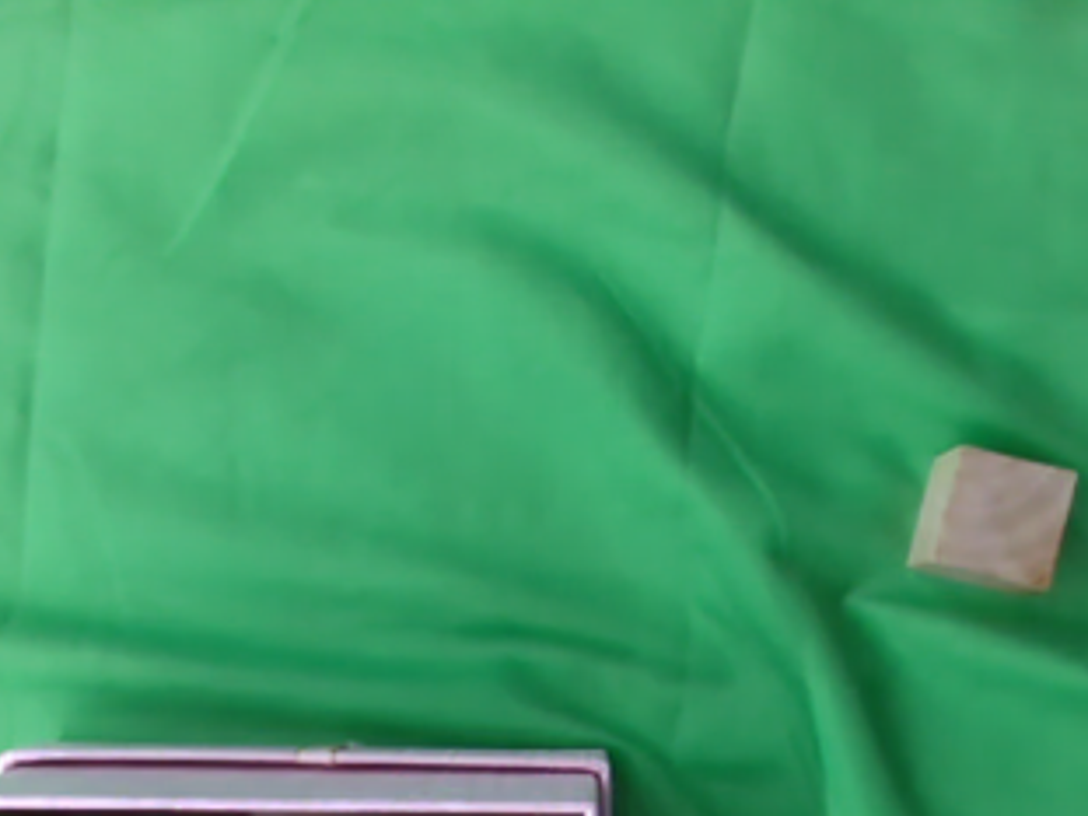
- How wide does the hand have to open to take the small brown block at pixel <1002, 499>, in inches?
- Something like 1.4 in.
